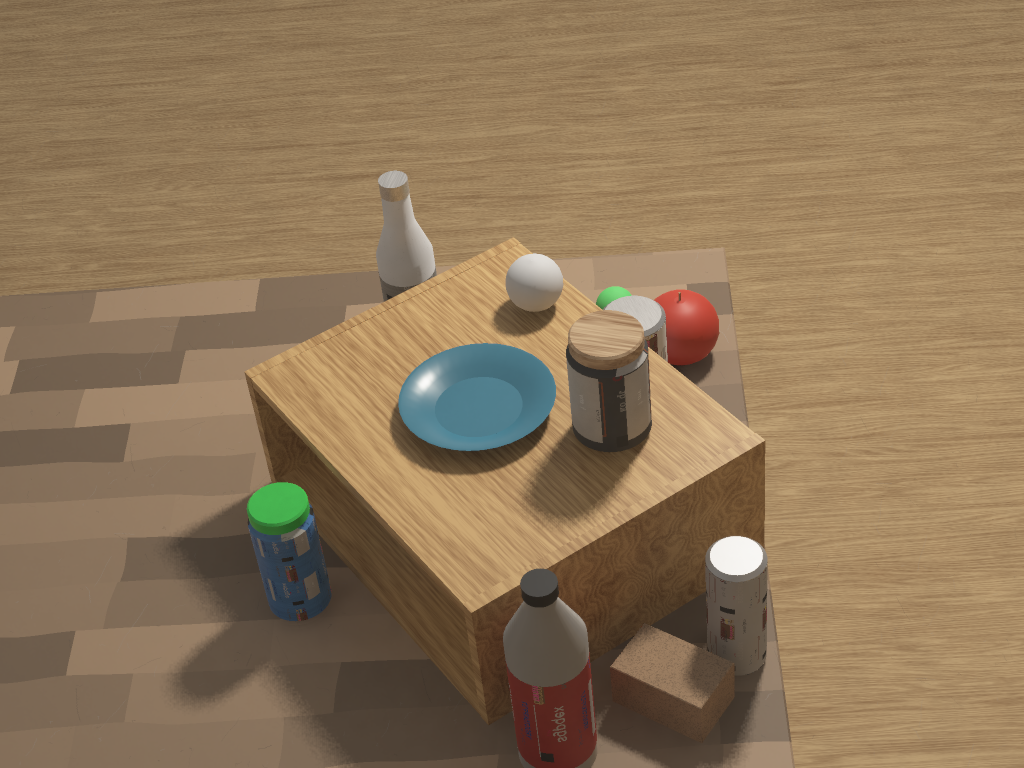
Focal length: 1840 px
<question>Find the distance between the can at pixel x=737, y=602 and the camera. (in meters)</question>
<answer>1.58</answer>
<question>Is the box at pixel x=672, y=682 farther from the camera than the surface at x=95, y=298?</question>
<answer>No.</answer>
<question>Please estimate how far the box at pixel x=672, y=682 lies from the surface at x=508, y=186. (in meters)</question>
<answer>1.94</answer>
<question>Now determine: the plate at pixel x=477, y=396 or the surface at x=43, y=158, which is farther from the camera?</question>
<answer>surface at x=43, y=158</answer>
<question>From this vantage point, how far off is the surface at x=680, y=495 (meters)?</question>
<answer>1.62</answer>
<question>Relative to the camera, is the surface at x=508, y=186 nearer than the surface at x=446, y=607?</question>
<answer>No.</answer>
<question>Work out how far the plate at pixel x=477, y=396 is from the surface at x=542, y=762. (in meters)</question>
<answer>0.35</answer>
